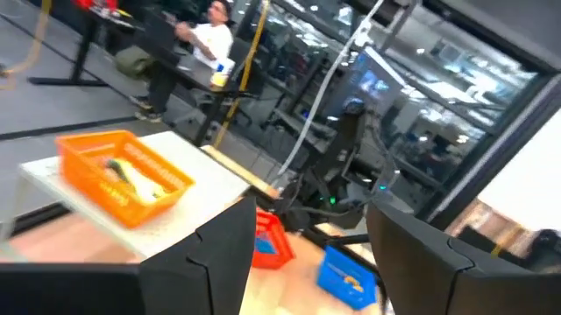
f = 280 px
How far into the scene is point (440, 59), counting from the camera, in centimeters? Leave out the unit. 304.0
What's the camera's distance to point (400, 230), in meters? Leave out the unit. 0.080
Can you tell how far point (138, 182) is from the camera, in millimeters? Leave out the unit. 386
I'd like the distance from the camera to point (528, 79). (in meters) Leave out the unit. 2.907
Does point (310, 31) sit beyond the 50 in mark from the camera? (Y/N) Y.
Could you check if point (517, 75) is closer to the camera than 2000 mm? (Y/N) N.
